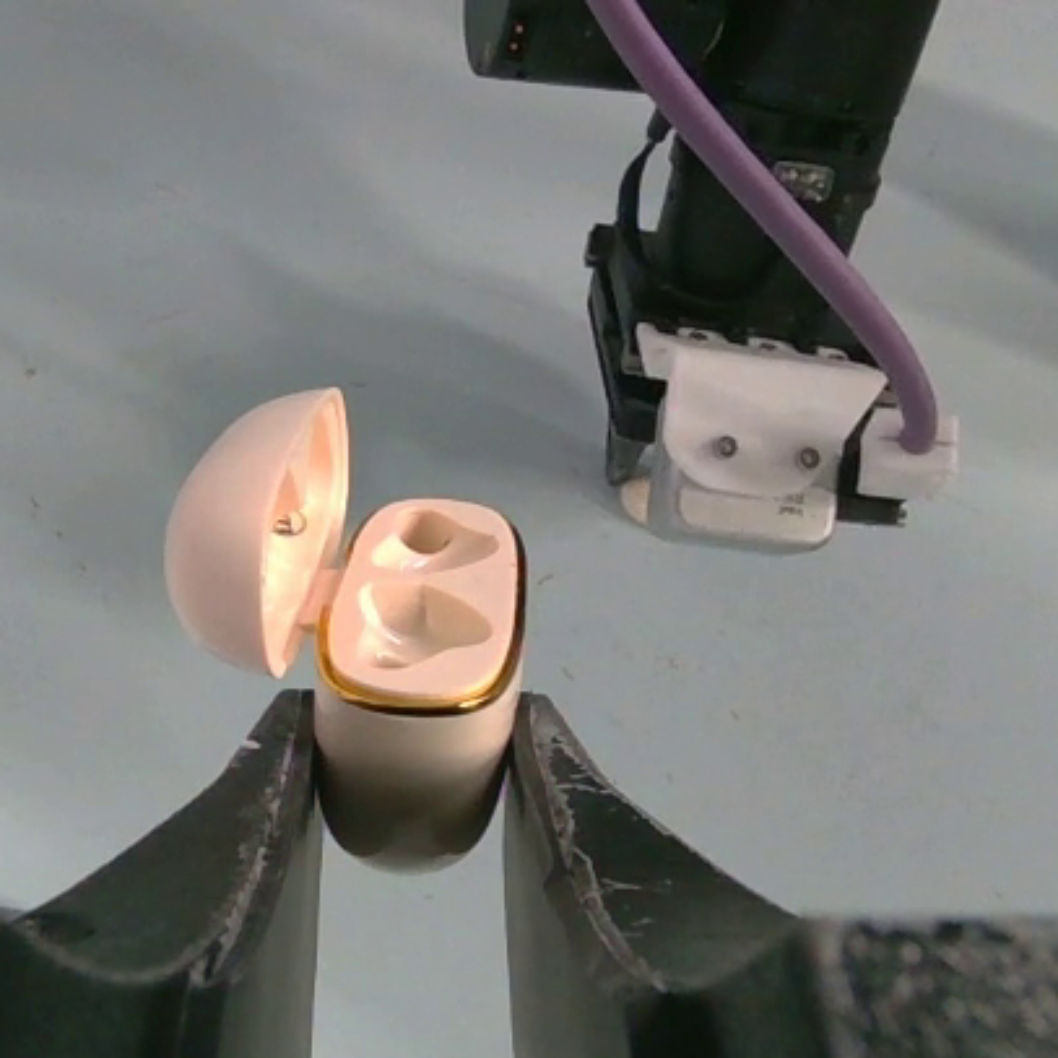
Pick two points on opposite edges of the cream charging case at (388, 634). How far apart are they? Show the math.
True size ≈ 5.0 cm
Endpoints: (237, 422), (497, 787)
Size in the image = √((497 − 237)² + (787 − 422)²) = 448 px
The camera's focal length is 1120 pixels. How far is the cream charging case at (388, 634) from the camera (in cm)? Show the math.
Depth = focal length × true size ÷ size in the image = 1120 × 5.0 ÷ 448 = 12.5 cm
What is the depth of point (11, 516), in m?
0.404
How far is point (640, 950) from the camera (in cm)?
6.8
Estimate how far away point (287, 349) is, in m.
0.447
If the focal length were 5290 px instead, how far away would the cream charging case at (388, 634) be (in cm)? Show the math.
Depth = focal length × true size ÷ size in the image = 5290 × 5.0 ÷ 448 = 59.0 cm
